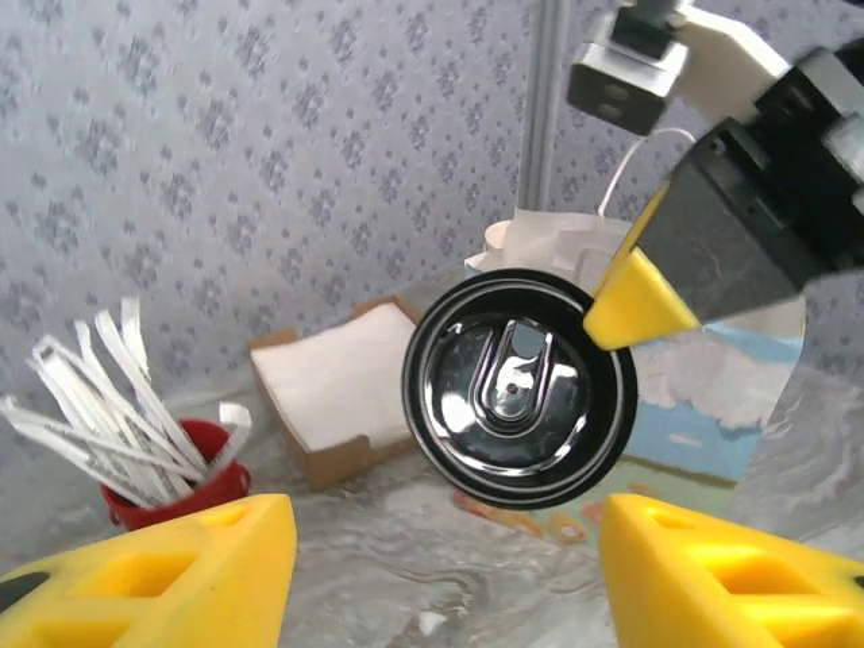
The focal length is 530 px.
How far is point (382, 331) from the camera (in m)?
0.681
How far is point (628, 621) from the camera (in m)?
0.081
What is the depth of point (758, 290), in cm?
17.8
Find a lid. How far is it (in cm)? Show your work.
Position in the image: (520, 408)
Opposite edges: (449, 291), (588, 489)
Size in the image = √((588 − 449)² + (489 − 291)²) = 242 px
Real size ≈ 8.9 cm
Distance from the camera = focal length × real size / size in the image = 530 × 8.9 / 242 = 19.5 cm
